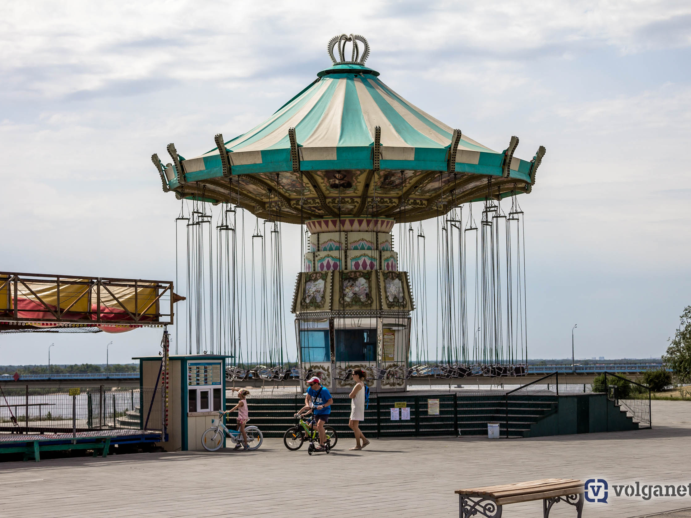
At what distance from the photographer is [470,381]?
3766 centimetres

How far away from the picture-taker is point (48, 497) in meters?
12.3

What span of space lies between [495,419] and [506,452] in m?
5.08

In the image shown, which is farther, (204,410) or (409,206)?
(409,206)

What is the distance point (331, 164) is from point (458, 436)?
760 cm

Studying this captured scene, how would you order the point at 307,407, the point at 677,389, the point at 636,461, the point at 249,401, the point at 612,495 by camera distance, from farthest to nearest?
1. the point at 677,389
2. the point at 249,401
3. the point at 307,407
4. the point at 636,461
5. the point at 612,495

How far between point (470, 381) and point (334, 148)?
53.7ft

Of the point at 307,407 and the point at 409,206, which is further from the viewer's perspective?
the point at 409,206

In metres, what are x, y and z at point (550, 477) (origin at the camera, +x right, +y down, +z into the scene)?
(3.01, 3.21, 13.66)

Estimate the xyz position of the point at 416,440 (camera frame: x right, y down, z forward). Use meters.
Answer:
(1.62, 4.16, 21.36)

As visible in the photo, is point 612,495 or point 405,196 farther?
point 405,196

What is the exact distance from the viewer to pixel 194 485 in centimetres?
1337

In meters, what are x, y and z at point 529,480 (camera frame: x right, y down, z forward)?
(2.62, 3.16, 13.25)

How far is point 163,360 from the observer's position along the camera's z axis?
64.6ft

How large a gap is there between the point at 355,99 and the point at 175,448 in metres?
12.3

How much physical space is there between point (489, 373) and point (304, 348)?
588 centimetres

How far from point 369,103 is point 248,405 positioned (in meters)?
9.40

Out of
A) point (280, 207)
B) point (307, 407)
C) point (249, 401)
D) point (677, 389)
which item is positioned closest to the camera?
point (307, 407)

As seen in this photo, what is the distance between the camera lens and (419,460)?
16.8 meters

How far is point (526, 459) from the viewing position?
1658 centimetres

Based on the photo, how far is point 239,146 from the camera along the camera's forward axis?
2576 cm

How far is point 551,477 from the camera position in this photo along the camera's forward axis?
13.7 meters

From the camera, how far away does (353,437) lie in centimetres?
2259
